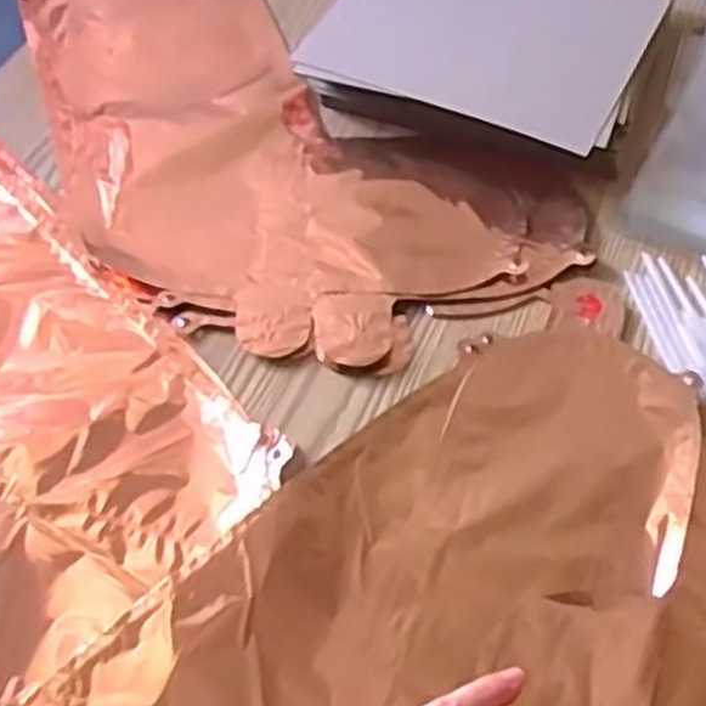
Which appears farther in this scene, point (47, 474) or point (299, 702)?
point (47, 474)

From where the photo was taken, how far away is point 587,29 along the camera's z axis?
0.611 m

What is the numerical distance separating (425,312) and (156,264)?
0.511ft

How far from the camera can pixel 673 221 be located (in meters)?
0.557

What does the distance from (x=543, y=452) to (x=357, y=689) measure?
5.67 inches

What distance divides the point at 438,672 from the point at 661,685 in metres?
0.096

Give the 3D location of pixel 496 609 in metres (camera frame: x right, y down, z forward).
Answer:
(0.065, 0.115, 0.428)

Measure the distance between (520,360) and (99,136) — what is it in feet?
1.003

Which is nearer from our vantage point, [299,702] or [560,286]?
[299,702]

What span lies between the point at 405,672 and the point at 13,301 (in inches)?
11.42

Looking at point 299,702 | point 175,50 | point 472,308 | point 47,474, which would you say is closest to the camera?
point 299,702

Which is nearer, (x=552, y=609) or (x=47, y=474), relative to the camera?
(x=552, y=609)

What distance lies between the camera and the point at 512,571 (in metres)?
0.438

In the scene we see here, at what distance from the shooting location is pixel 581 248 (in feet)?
1.772

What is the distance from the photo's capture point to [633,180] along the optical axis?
0.574 meters

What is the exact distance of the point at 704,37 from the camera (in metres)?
0.648

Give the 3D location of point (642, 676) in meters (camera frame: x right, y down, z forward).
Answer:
(0.124, 0.139, 0.406)

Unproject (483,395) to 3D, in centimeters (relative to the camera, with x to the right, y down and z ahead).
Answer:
(6.7, 2.2, 49.1)

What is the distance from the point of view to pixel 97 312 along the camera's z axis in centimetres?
53.2

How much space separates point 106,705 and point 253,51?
0.430 metres

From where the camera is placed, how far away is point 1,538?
0.450 meters

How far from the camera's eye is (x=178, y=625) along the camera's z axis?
0.426 meters

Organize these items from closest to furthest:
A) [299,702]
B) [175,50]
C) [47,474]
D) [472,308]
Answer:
1. [299,702]
2. [47,474]
3. [472,308]
4. [175,50]
